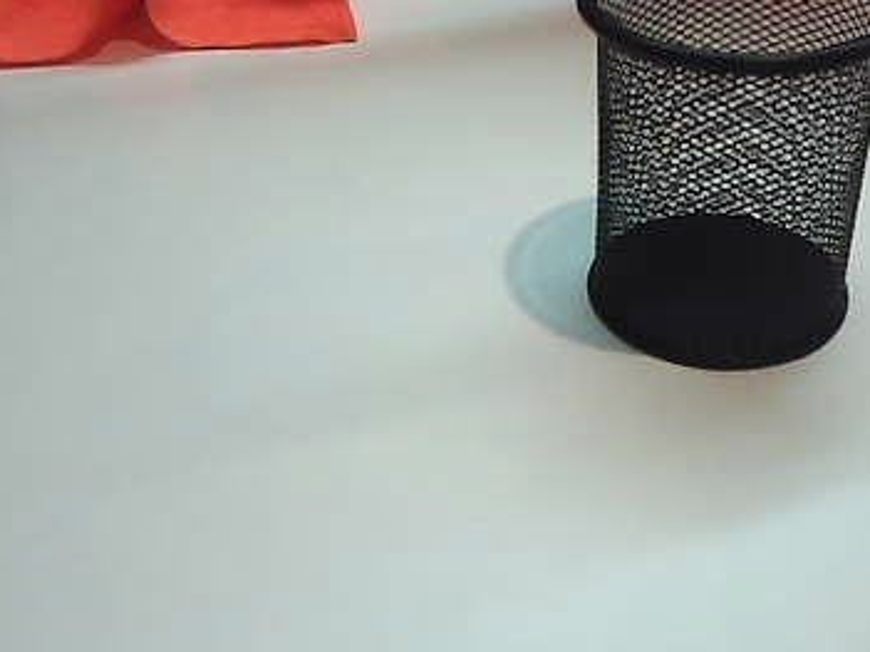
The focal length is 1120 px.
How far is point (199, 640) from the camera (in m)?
0.252
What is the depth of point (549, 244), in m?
0.381
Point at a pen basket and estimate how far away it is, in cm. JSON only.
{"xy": [712, 234], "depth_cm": 31.1}
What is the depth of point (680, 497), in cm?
28.7
